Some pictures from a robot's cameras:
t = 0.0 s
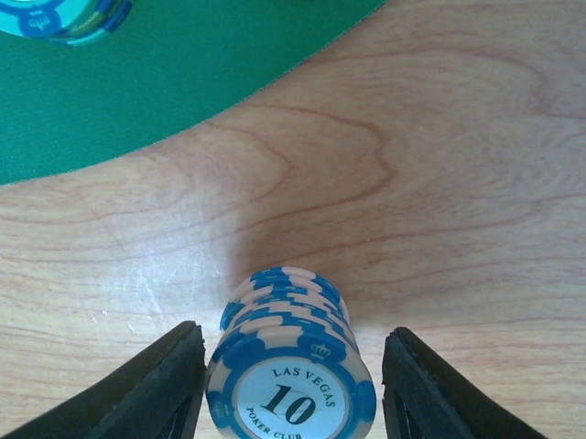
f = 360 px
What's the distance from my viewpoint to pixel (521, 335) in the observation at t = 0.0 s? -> 11.1 cm
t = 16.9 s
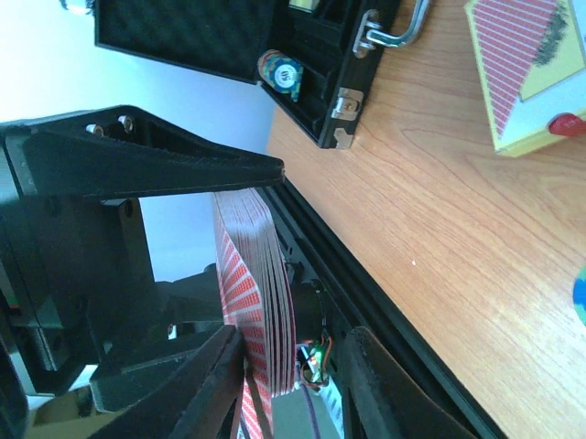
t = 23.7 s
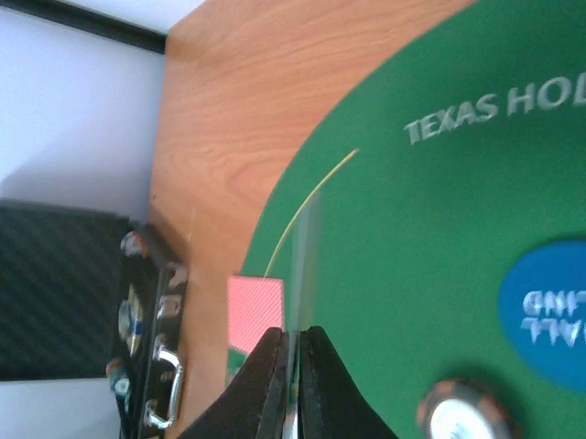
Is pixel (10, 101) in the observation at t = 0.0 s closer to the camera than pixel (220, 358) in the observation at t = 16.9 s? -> No
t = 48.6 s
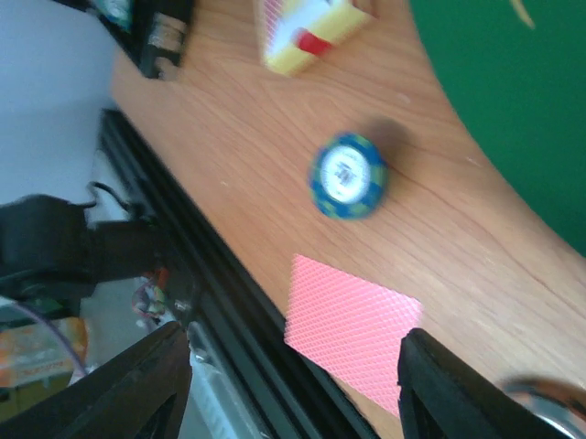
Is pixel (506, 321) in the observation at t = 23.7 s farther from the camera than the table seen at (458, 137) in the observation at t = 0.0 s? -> Yes
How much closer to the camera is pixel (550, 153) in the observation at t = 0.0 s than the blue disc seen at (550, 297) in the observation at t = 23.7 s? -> 2.7 cm
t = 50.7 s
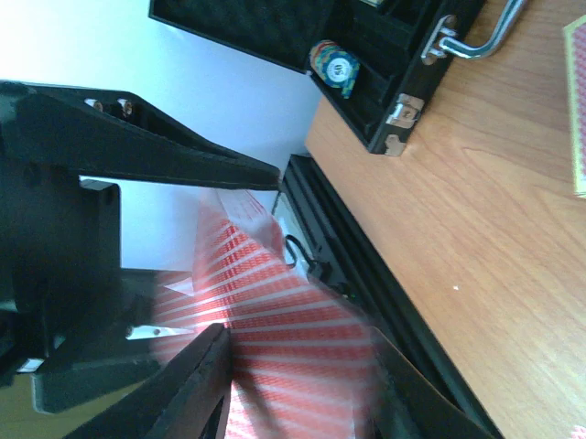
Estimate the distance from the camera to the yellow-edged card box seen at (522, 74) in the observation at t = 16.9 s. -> 17.4 cm
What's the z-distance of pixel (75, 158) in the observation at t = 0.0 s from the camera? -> 10.4 cm
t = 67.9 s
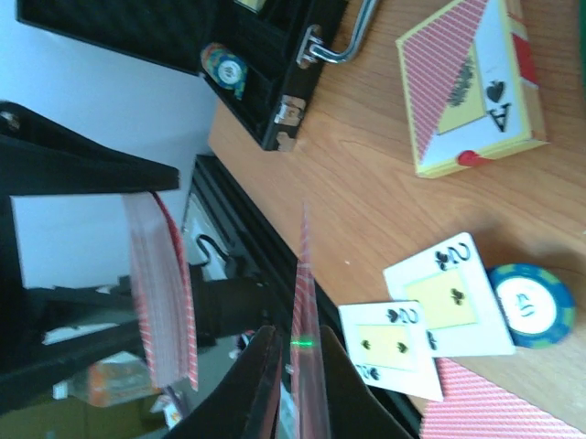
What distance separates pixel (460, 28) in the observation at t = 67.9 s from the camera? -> 19.6 cm
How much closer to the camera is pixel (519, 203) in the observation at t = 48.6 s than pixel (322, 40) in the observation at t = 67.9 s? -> 15.9 cm
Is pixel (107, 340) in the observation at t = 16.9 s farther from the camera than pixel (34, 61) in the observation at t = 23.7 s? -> No
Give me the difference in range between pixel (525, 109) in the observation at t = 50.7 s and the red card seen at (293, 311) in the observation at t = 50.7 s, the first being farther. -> 13.4 cm
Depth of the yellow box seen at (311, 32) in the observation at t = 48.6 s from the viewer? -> 18.6 cm
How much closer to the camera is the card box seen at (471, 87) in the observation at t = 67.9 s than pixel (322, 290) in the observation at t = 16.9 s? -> 18.3 cm
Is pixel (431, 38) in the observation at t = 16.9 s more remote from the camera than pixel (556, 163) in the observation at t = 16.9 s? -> Yes
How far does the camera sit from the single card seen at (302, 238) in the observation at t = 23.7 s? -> 24.6 cm
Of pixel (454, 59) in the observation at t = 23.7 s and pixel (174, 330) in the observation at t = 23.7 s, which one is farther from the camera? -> Pixel (174, 330) in the observation at t = 23.7 s
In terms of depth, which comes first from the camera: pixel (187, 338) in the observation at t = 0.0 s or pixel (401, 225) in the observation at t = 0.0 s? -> Pixel (187, 338) in the observation at t = 0.0 s
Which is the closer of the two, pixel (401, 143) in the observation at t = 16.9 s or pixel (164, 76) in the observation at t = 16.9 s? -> Pixel (401, 143) in the observation at t = 16.9 s
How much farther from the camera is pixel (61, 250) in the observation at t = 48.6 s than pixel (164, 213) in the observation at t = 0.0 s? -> 18.7 cm
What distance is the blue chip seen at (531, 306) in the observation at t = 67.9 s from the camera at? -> 16.6 cm
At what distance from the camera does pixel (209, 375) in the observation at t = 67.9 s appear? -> 55.3 cm
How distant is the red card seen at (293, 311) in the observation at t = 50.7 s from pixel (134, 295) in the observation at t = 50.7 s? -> 10.4 cm
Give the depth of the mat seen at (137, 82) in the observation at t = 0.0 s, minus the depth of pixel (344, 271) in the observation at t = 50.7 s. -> -29.7 cm
